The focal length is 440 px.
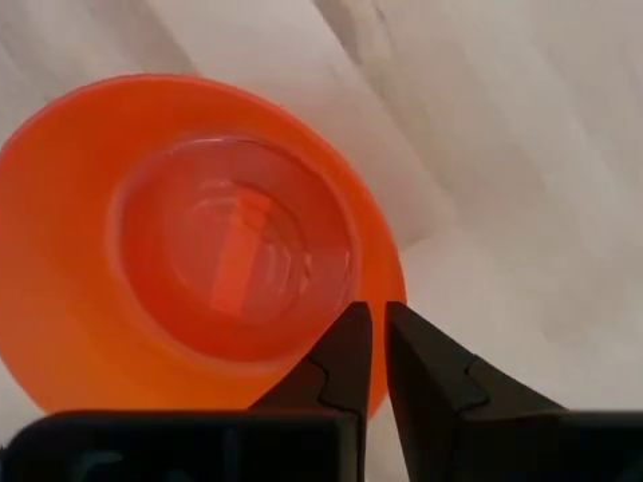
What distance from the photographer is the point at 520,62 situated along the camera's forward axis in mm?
132

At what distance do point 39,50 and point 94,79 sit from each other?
2.0cm

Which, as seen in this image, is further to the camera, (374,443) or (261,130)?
(374,443)

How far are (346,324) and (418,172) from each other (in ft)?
0.24

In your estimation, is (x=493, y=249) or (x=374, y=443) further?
(x=374, y=443)

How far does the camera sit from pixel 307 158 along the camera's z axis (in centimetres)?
14.1

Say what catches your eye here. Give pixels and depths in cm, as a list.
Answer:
- orange bowl [184, 297]: 16.1 cm

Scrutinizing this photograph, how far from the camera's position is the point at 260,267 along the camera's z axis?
0.15 m

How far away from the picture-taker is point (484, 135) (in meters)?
0.14

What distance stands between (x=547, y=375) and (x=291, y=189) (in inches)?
4.66

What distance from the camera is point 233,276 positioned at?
0.16m

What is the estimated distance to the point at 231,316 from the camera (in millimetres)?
161

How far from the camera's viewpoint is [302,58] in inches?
5.44

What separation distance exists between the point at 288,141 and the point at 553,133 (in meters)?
0.09

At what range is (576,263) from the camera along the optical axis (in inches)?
5.77

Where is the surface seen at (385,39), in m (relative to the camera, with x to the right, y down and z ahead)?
(0.020, -0.063, 0.135)

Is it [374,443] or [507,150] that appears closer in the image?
[507,150]

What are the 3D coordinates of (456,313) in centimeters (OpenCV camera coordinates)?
(5.0, 2.7, 15.8)
